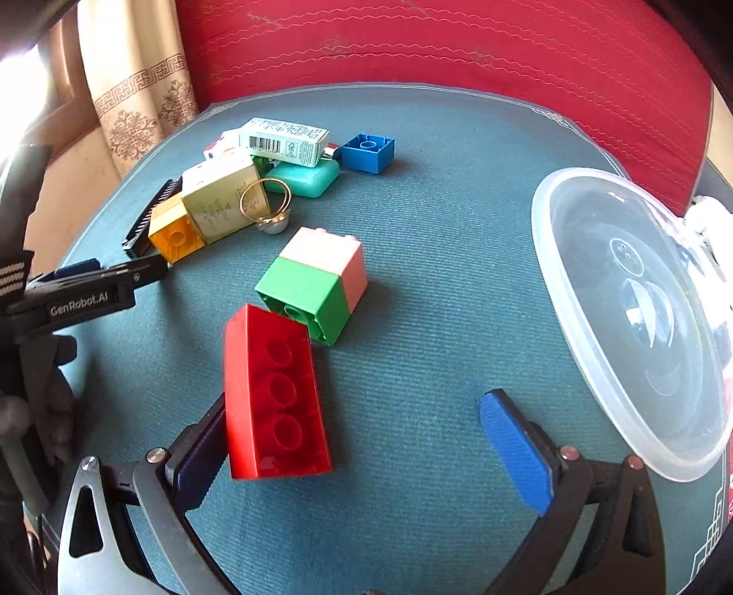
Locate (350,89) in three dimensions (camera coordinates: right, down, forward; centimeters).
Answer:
(-1.9, -38.4, 37.2)

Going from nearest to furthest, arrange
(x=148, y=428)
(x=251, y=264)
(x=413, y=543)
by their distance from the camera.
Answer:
(x=413, y=543) → (x=148, y=428) → (x=251, y=264)

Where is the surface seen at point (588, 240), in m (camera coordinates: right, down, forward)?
(0.161, -0.051, 0.145)

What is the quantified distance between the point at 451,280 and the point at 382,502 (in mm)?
110

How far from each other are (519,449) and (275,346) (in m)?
0.091

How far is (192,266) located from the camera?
0.526 feet

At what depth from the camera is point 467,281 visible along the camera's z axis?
0.139 m

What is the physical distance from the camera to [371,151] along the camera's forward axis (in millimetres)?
179

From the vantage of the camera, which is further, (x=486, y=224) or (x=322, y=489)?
(x=486, y=224)

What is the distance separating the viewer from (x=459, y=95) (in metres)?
0.348

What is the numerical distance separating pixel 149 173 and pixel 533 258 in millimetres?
448

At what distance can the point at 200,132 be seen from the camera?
331 mm

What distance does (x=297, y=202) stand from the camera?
0.605 feet

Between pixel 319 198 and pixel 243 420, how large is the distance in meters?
0.157

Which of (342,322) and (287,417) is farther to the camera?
(342,322)

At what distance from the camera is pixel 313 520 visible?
8.6 cm

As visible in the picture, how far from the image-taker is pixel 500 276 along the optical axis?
0.140 metres

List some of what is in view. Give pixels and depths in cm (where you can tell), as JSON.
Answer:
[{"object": "blue brick", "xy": [369, 151], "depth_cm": 18.0}, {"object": "red brick", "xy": [275, 398], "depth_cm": 8.8}, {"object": "teal case", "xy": [304, 178], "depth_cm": 17.8}, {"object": "clear plastic bowl", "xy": [641, 311]}]
